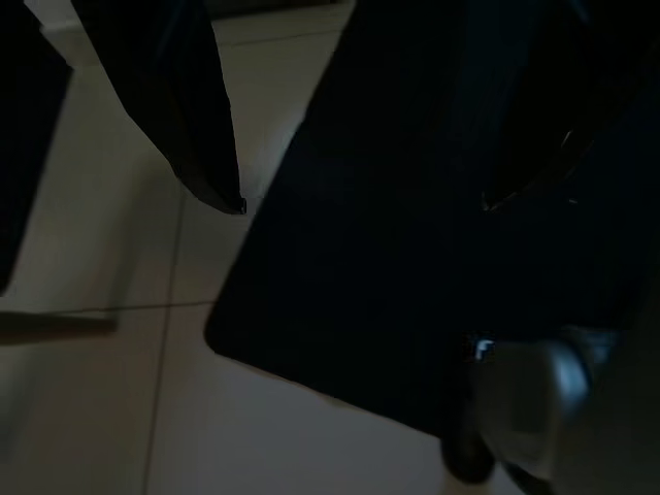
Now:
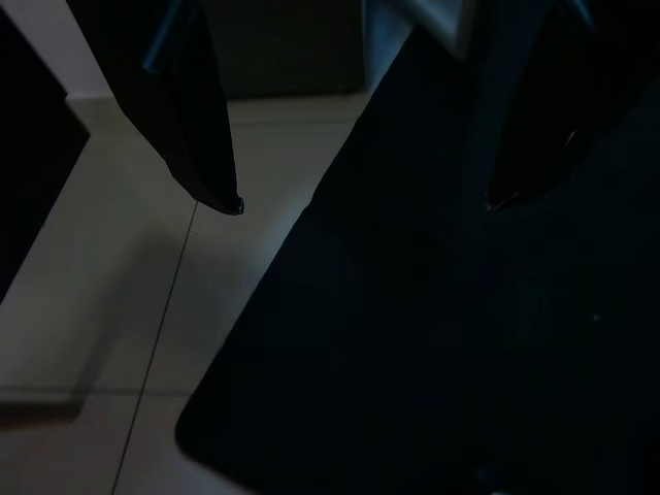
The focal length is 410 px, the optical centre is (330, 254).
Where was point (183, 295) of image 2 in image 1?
[192, 217]
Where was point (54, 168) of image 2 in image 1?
[44, 106]
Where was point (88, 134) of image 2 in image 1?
[71, 68]
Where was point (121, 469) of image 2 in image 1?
[162, 368]
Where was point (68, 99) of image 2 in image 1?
[45, 32]
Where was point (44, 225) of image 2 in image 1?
[47, 164]
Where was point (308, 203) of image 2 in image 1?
[303, 119]
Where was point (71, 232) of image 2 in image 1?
[74, 169]
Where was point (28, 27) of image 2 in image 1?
out of view
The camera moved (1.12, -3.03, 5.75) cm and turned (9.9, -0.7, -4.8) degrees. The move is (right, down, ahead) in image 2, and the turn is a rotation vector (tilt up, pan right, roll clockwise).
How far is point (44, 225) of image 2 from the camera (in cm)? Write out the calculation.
In image 1: (47, 164)
Lens distortion: small
Without the rotation = (47, 164) rotated by (-9.9, 0.7, 4.8) degrees = (67, 214)
Disparity in x = 67 - 44 = 23 px
Pixels from centre = 67 - 330 = -263 px
Depth = (focal length · move right - pixels from centre · move ahead) / disparity = (410 · 1.12 - (-263) · 5.75) / 23 = (459.2 - (-1512.25)) / 23 = 1971.45 / 23 = 85.7 cm
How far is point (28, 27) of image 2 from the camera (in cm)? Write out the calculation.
In image 1: out of view, so can't triangulate
Estimated depth ≈ 78.7 cm
